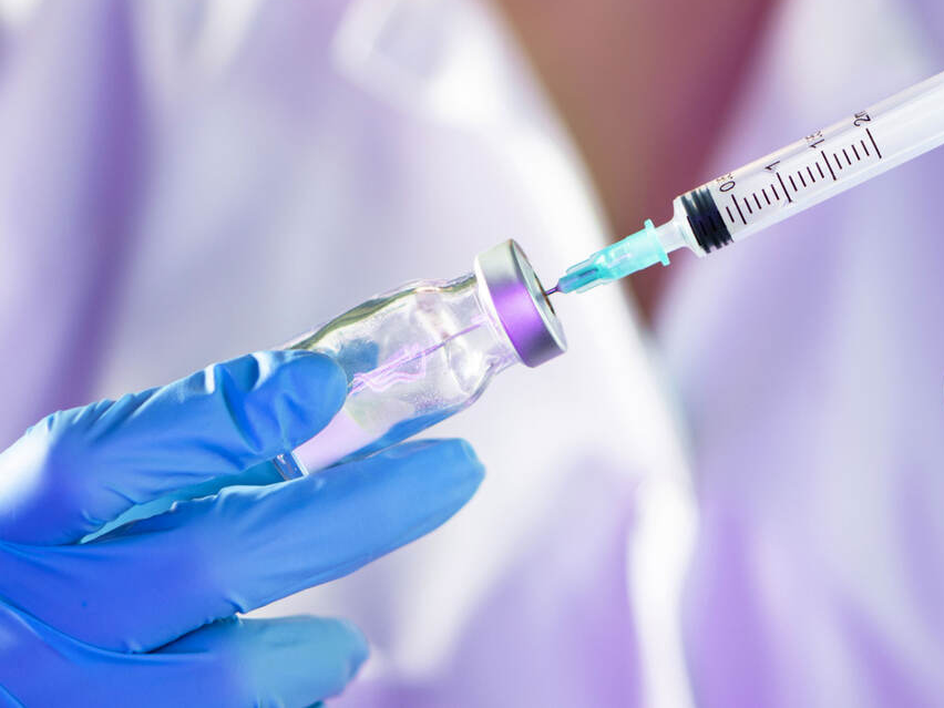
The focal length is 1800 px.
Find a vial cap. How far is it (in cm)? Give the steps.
Position in the image: (520, 304)
Endpoints: (492, 247), (547, 360)
Size in pixels = √((547 − 492)² + (360 − 247)²) = 126 px
Actual size ≈ 1.9 cm
Depth = focal length × actual size ÷ size in pixels = 1800 × 1.9 ÷ 126 = 27.1 cm
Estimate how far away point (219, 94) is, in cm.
39.2
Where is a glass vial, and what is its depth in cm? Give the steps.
Position in the image: (427, 355)
Endpoints: (273, 461), (539, 283)
Size in pixels = √((539 − 273)² + (461 − 283)²) = 320 px
Actual size ≈ 5.2 cm
Depth = focal length × actual size ÷ size in pixels = 1800 × 5.2 ÷ 320 = 29.2 cm
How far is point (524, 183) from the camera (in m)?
0.38
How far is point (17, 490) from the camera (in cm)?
27.9
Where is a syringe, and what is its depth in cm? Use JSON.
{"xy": [822, 164], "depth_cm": 29.8}
